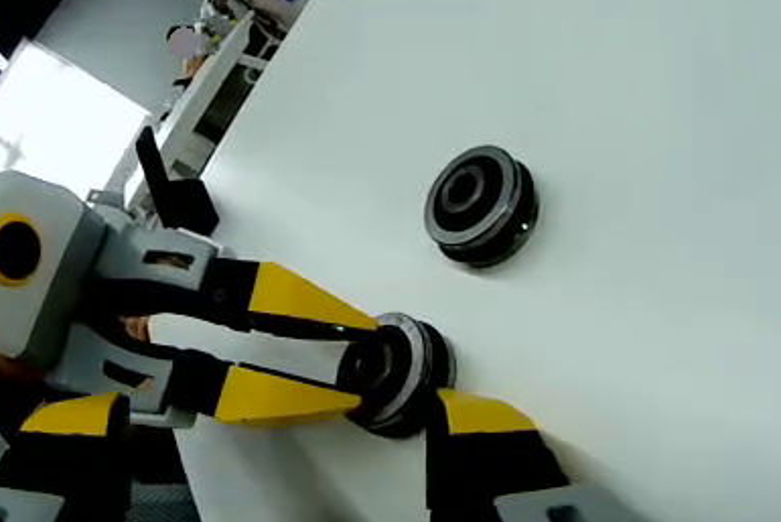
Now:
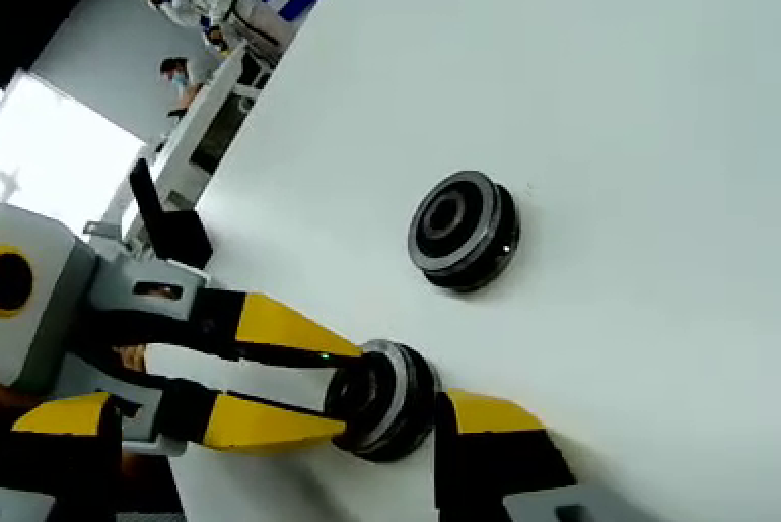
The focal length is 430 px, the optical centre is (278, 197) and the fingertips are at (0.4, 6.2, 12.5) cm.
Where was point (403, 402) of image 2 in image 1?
[419, 378]
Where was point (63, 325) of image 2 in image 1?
[71, 295]
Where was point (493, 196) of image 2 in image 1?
[514, 172]
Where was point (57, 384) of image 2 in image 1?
[63, 357]
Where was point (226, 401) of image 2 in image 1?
[238, 373]
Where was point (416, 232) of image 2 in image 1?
[434, 205]
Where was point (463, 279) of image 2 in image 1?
[479, 254]
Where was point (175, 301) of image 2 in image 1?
[185, 270]
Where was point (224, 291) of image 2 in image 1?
[236, 260]
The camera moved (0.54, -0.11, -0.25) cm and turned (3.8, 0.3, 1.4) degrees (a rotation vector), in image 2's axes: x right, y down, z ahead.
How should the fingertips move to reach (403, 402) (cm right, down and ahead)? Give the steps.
Match in image 1: (419, 378)
Lens distortion: significant, but it mostly cancels in the depth
With the camera's turn undone = (419, 378) rotated by (-3.8, -0.3, -1.4) degrees = (426, 409)
Parallax in x = 426 - 403 = 23 px
Pixels from centre = 426 - 278 = 148 px
Depth = (focal length × move right - pixels from centre × move ahead) / parallax = (430 × 0.54 - 148 × (-0.25)) / 23 = (232.2 - (-37)) / 23 = 269.2 / 23 = 11.7 cm
Right of the camera ≈ 3.8 cm
Down from the camera ≈ 6.3 cm
From the fingertips = (right, down, depth) - fingertips = (3.8, 6.3, 11.7) - (0.4, 6.2, 12.5) = (3.4, 0.1, -0.8) cm
Would the fingertips close on that exact spot? maybe
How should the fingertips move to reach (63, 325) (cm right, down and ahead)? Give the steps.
Match in image 1: (71, 295)
Lens distortion: too large to triangulate
Depth ≈ 15.7 cm
Right of the camera ≈ -8.9 cm
Down from the camera ≈ 5.3 cm
From the fingertips = (right, down, depth) - fingertips = (-8.9, 5.3, 15.7) - (0.4, 6.2, 12.5) = (-9.3, -0.9, 3.2) cm
Would the fingertips close on that exact spot? no
